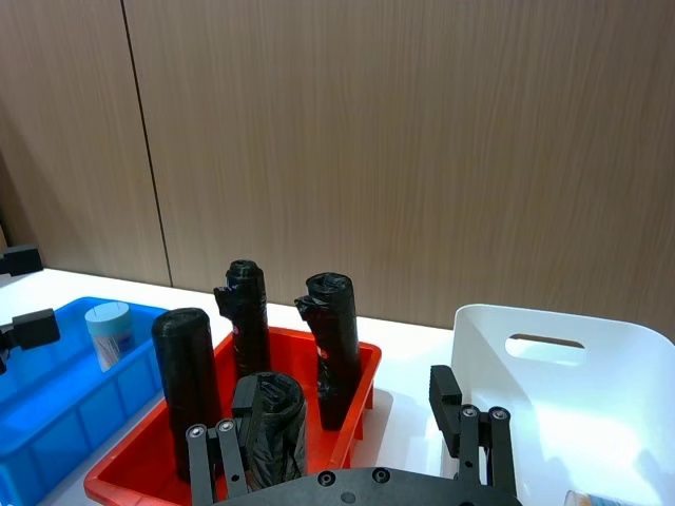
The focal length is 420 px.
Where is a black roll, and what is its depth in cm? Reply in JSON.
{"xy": [181, 332], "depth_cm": 32.3}
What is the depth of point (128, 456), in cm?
32.9
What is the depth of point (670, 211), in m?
0.48
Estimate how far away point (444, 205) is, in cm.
55.7
